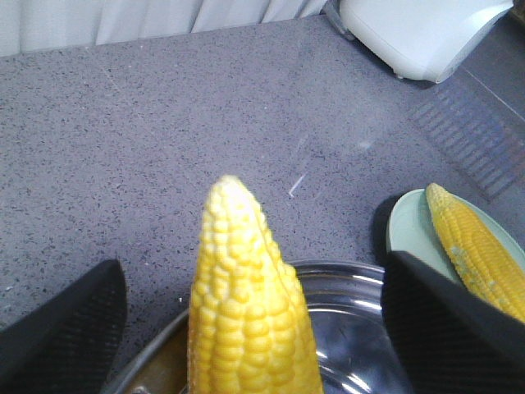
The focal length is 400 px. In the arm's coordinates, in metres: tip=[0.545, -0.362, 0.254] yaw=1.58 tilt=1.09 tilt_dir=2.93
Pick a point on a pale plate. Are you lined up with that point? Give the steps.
Pale plate: at (411, 233)
Going straight down, the gripper lands at: (254, 279)
Gap right in the image ~ 0.255 m
Gap up in the image ~ 0.165 m
Image right, in the arm's axes = (cos(yaw), sin(yaw)) = (cos(1.58), sin(1.58)) = (-0.009, 1.000)
Image up, in the arm's axes = (-sin(yaw), cos(yaw)) = (-1.000, -0.009)
Move = gap right * image right + gap up * image up = 0.255 * (-0.009, 1.000) + 0.165 * (-1.000, -0.009) = (-0.167, 0.254) m
New position = tip + move = (0.545, -0.362) + (-0.167, 0.254) = (0.378, -0.108) m
Length of the move = sqrt((-0.167)**2 + 0.254**2) = 0.304 m
Lined up (within 0.02 m)? 0.304 >= 0.02, so no
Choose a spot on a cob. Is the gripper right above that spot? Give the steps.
Cob: at (252, 341)
Going straight down, the gripper lands at: (254, 279)
Gap right in the image ~ 0.003 m
Gap up in the image ~ -0.015 m
Image right, in the arm's axes = (cos(yaw), sin(yaw)) = (cos(1.58), sin(1.58)) = (-0.009, 1.000)
Image up, in the arm's axes = (-sin(yaw), cos(yaw)) = (-1.000, -0.009)
Move = gap right * image right + gap up * image up = 0.003 * (-0.009, 1.000) + (-0.015) * (-1.000, -0.009) = (0.015, 0.003) m
New position = tip + move = (0.545, -0.362) + (0.015, 0.003) = (0.560, -0.359) m
Length of the move = sqrt(0.015**2 + 0.003**2) = 0.015 m
Lined up (within 0.02 m)? 0.015 < 0.02, so yes
